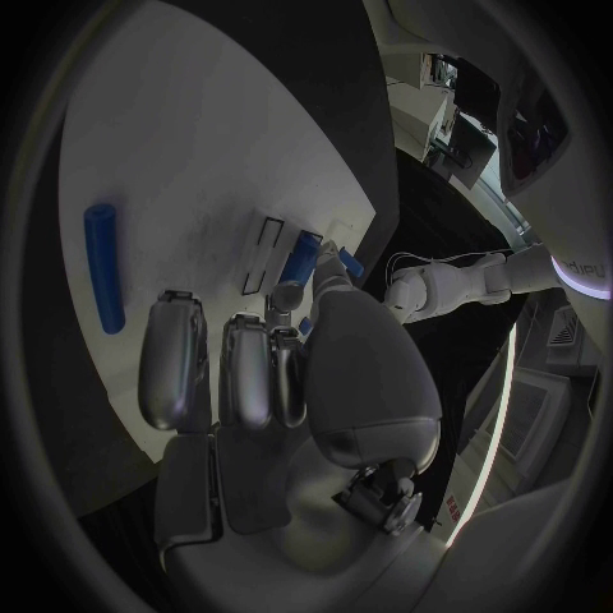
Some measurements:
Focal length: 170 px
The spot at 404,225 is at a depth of 109.2 cm.
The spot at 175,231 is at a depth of 7.7 cm.
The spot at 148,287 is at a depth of 7.8 cm.
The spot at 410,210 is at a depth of 109.5 cm.
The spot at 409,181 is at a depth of 110.2 cm.
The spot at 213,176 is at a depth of 7.8 cm.
